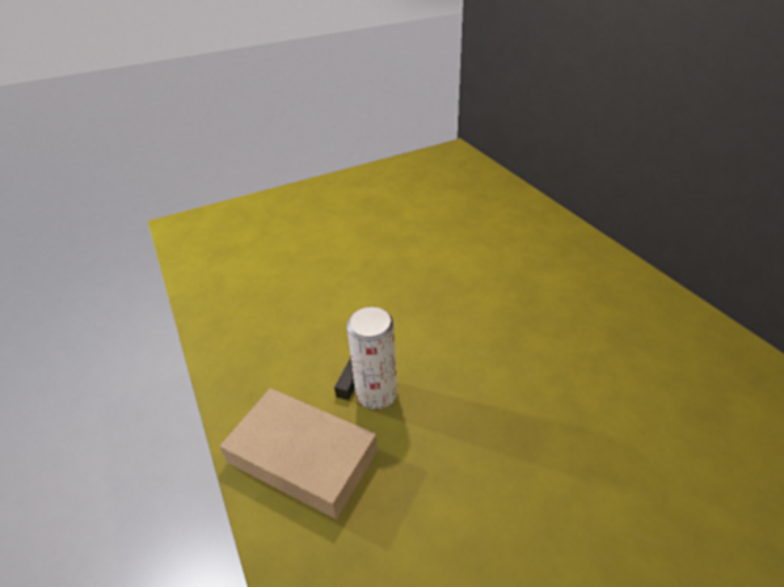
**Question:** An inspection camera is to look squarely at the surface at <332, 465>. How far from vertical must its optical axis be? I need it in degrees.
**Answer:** about 0°

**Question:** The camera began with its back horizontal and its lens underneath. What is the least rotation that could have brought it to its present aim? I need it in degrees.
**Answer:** about 49°

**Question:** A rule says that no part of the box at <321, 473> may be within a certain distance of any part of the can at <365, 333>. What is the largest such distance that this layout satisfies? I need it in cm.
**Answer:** about 4.5 cm

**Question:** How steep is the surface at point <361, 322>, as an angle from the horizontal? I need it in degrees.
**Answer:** about 0°

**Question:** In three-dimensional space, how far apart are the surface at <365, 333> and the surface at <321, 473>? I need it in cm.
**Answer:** about 15.5 cm

